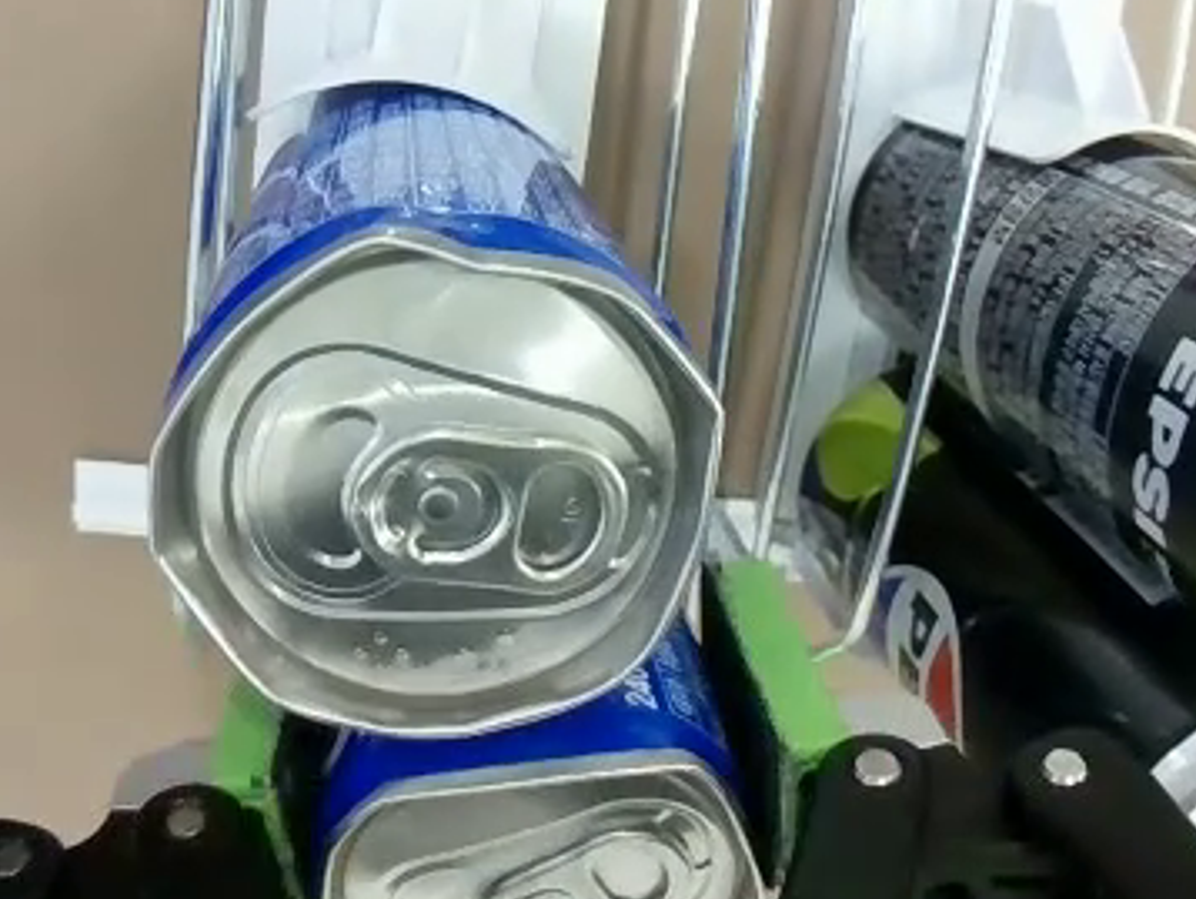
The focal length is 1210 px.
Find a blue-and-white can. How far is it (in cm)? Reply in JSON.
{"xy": [445, 426], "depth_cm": 9.8}
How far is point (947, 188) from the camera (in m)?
0.21
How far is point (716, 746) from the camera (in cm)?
11.2
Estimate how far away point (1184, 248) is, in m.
0.14
